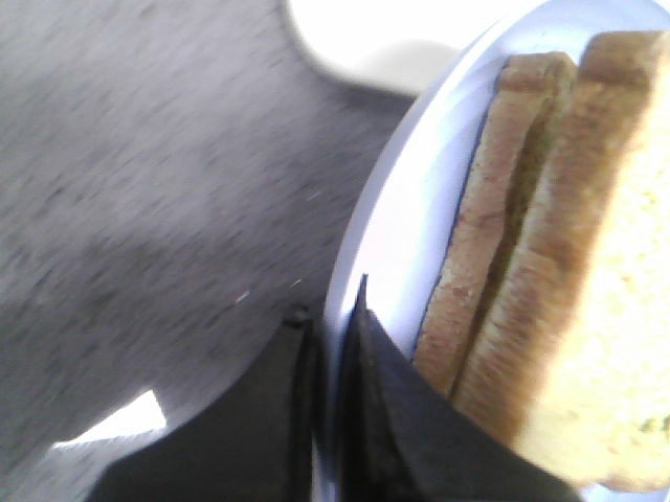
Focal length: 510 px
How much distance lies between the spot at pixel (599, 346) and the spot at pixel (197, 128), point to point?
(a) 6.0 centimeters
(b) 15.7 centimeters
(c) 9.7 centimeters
b
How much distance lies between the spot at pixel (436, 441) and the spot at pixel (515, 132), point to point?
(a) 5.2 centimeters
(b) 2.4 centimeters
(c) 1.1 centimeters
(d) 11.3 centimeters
d
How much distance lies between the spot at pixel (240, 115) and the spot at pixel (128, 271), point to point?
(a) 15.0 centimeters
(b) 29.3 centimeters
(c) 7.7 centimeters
c
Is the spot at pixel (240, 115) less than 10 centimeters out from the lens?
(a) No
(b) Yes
a
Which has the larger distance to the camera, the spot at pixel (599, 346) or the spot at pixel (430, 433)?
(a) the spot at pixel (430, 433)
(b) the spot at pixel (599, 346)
b
